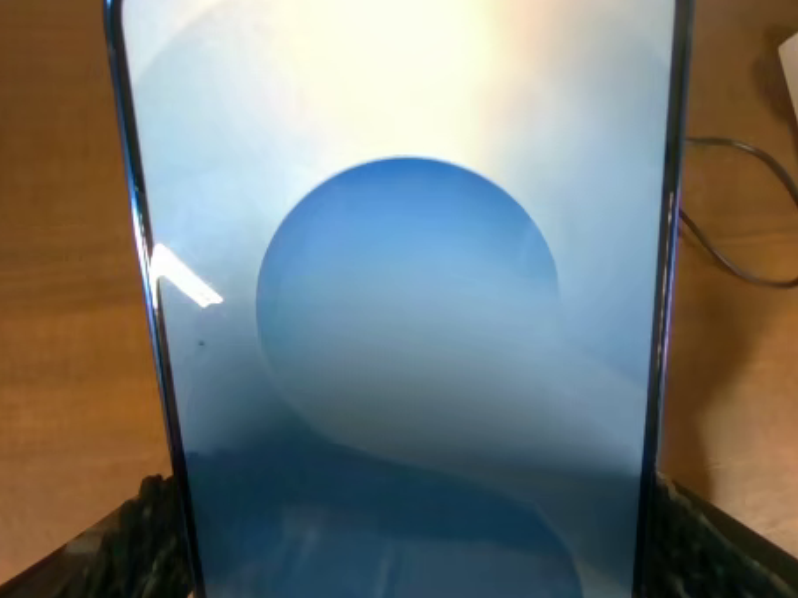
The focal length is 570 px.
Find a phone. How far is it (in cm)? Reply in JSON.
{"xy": [406, 149], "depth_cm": 8.5}
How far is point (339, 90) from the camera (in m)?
0.082
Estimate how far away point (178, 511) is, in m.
0.087
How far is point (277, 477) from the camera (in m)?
0.093
